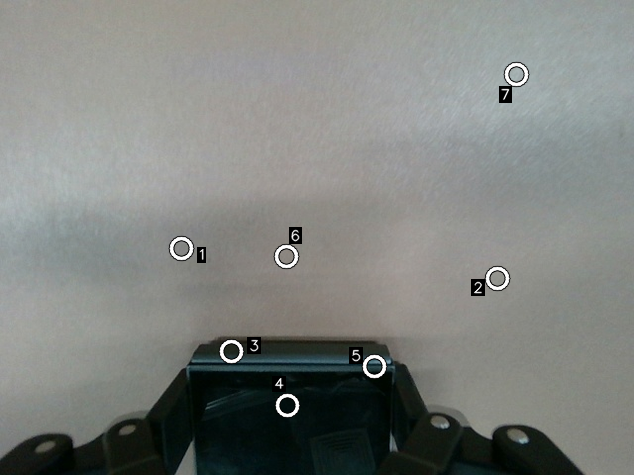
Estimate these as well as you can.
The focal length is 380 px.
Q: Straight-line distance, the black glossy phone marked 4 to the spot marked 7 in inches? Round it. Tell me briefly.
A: Approximately 5 inches.
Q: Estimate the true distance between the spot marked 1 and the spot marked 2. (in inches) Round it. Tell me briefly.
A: ~5 inches
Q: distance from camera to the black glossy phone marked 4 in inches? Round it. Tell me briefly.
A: Looks like 5 inches.
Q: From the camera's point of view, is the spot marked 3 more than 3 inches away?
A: yep
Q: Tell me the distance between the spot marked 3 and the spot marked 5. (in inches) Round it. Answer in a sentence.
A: They're about 2 inches apart.
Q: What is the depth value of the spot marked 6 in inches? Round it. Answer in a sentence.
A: Its depth is about 6 inches.
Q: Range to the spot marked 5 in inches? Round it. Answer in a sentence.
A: The depth is 5 inches.
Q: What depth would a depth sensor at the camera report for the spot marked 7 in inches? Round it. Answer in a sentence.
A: The camera is 5 inches from the spot marked 7.
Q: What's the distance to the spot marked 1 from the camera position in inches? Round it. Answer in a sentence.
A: I'd estimate 6 inches.
